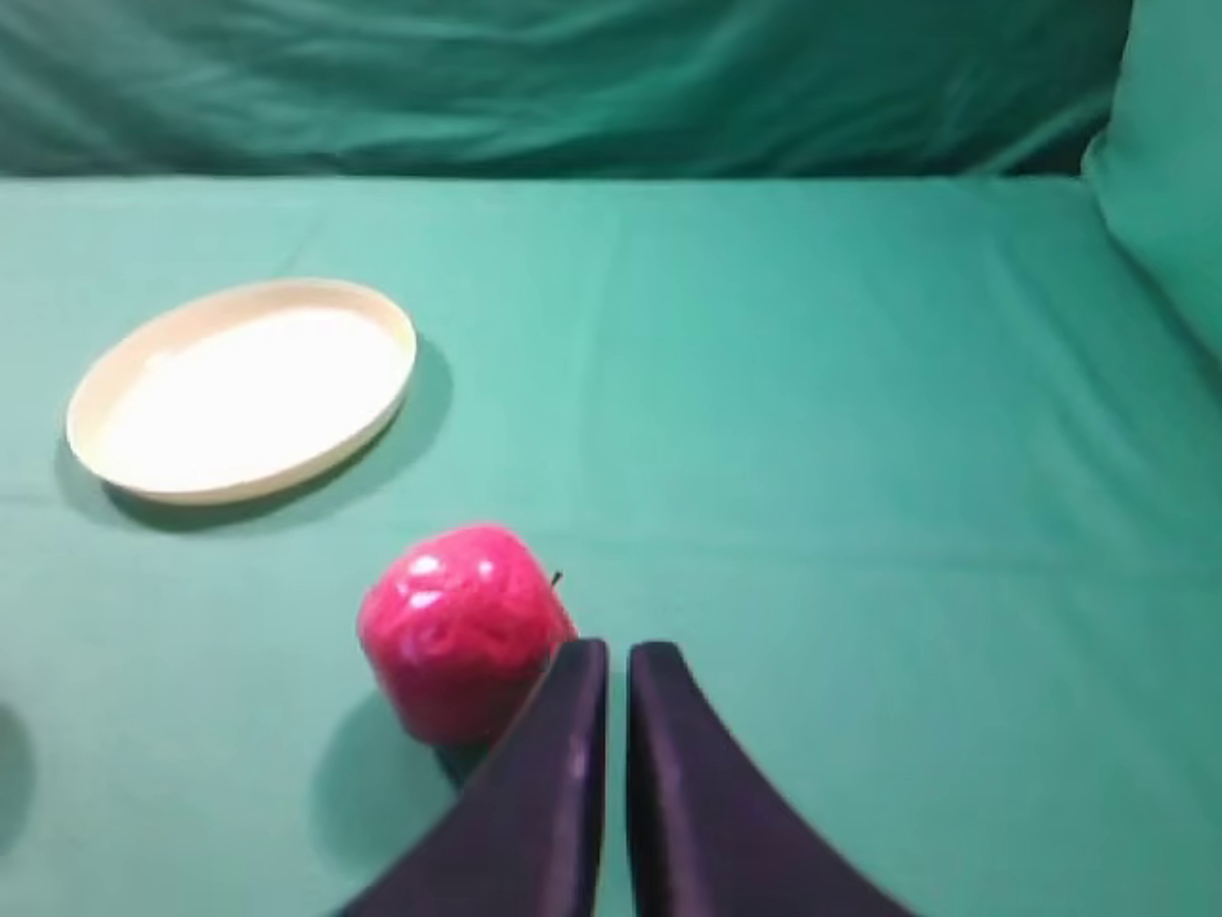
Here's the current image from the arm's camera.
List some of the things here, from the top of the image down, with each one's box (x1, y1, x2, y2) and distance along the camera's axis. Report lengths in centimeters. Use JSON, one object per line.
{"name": "white oval plate", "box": [67, 279, 416, 504], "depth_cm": 53.8}
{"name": "red apple", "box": [359, 525, 577, 745], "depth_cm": 31.2}

